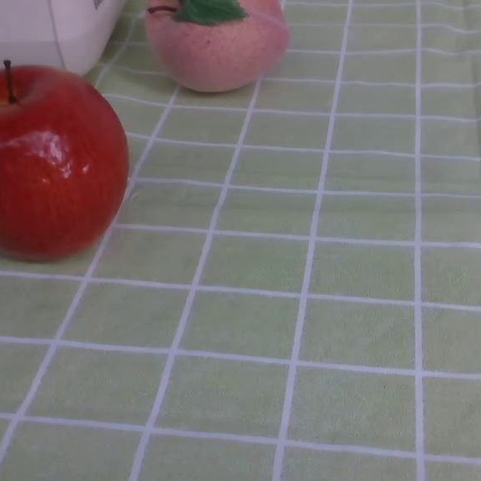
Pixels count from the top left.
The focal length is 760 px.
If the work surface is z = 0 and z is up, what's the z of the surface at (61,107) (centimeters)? 6.8
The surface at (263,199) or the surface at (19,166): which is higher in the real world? surface at (19,166)
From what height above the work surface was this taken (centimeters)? 21.7
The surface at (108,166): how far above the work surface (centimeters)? 4.4
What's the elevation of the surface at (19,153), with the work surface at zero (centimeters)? 5.9
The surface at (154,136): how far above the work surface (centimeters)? 0.0
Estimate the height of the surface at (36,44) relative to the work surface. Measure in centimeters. 3.9
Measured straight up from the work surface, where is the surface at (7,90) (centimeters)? 6.9
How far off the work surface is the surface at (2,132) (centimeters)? 6.5
